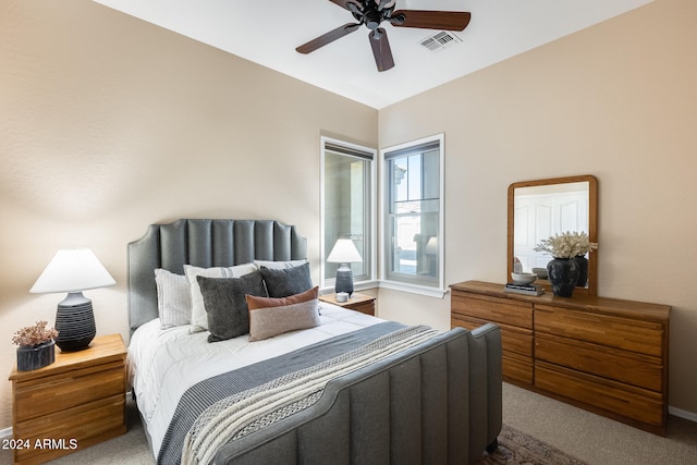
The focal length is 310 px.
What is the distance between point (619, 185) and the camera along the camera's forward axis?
98.3 inches

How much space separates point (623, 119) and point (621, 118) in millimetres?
17

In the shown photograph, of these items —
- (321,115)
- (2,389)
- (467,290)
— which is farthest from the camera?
(321,115)

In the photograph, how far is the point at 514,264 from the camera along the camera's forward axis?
3.04m

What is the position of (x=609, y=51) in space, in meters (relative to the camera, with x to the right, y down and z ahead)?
(2.12, -1.47, 2.53)

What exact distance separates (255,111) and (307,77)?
0.77m

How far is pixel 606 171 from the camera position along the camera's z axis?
8.39 ft

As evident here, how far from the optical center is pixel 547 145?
287 centimetres

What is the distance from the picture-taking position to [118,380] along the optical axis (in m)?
2.01

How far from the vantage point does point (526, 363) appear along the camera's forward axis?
2.62m

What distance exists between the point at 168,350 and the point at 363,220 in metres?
2.92

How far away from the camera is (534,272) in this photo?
2926 millimetres

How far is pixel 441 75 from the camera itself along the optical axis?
3.44 meters

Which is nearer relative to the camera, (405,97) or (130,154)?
(130,154)

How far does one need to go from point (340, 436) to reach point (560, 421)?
203 cm

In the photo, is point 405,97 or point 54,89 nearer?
point 54,89

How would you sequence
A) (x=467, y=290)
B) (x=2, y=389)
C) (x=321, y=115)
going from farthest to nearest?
(x=321, y=115) → (x=467, y=290) → (x=2, y=389)

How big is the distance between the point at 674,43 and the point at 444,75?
70.6 inches

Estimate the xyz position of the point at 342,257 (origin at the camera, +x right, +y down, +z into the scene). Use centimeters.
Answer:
(-7, 27, 341)

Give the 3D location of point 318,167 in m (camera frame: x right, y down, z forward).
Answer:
(-0.35, -0.77, 3.66)

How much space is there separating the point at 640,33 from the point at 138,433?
4.65 m

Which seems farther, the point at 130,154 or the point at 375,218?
the point at 375,218

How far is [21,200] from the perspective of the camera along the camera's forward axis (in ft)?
6.77
